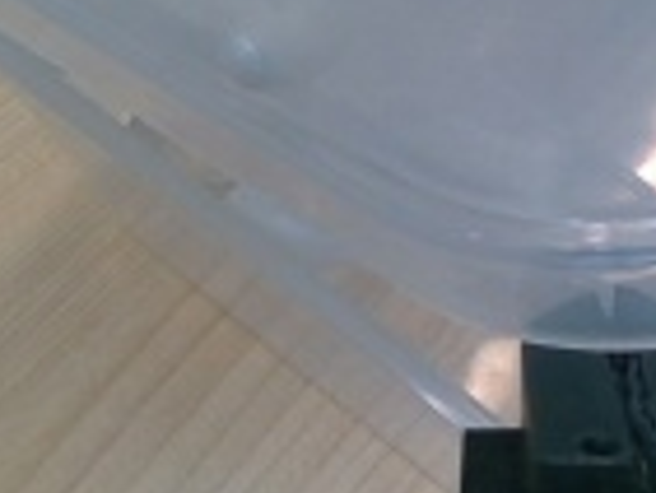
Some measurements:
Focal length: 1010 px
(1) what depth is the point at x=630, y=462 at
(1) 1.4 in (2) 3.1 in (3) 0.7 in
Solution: 2
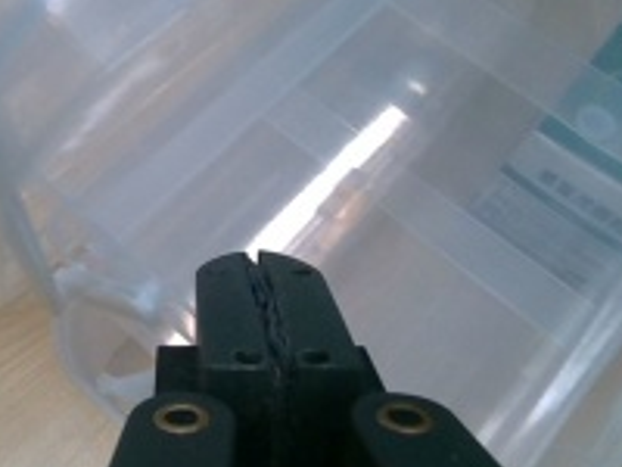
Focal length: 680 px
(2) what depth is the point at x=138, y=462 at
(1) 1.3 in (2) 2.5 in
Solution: 2
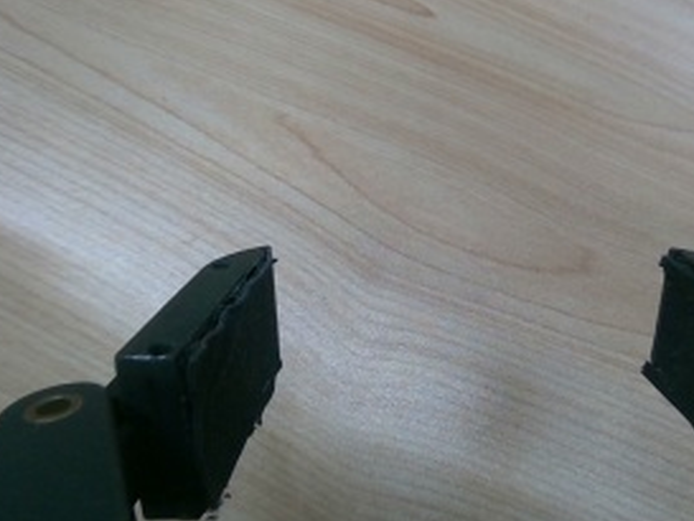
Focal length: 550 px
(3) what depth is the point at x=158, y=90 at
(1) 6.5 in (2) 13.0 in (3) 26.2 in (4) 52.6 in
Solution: 1
